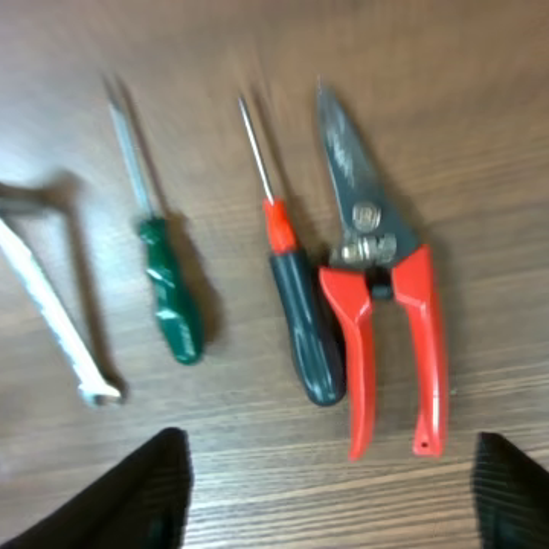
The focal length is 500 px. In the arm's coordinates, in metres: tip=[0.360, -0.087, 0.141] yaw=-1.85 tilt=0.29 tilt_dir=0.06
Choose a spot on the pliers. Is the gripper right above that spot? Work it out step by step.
Pliers: pixel (382, 267)
Going straight down, the gripper lands at: (362, 297)
Gap right in the image ≈ 0.010 m
Gap up in the image ≈ 0.017 m
Image right, in the arm's axes = (cos(yaw), sin(yaw)) = (cos(-1.85), sin(-1.85)) = (-0.276, -0.961)
Image up, in the arm's axes = (-sin(yaw), cos(yaw)) = (0.961, -0.276)
Move = gap right × image right + gap up × image up = 0.010 × (-0.276, -0.961) + 0.017 × (0.961, -0.276) = (0.014, -0.014) m
Target = tip + move = (0.360, -0.087) + (0.014, -0.014) = (0.374, -0.101) m
Length of the move = √(0.014² + (-0.014)²) = 0.01980 m
Lined up (within 0.02 m)? 0.01980 < 0.02, so yes
